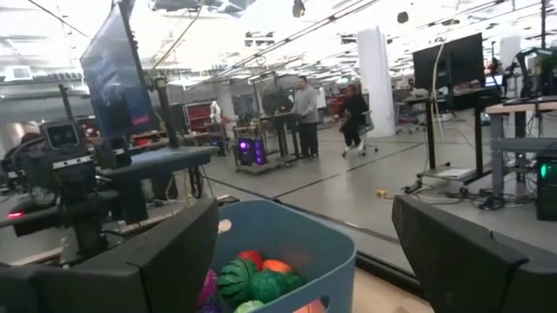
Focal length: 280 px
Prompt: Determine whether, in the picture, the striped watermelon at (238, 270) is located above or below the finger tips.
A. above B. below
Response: B. below

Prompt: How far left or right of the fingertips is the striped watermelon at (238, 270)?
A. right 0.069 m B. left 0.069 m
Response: B. left 0.069 m

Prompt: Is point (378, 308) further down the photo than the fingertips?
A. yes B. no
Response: A. yes

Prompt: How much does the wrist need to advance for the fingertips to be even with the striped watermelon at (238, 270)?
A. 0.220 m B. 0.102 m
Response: A. 0.220 m

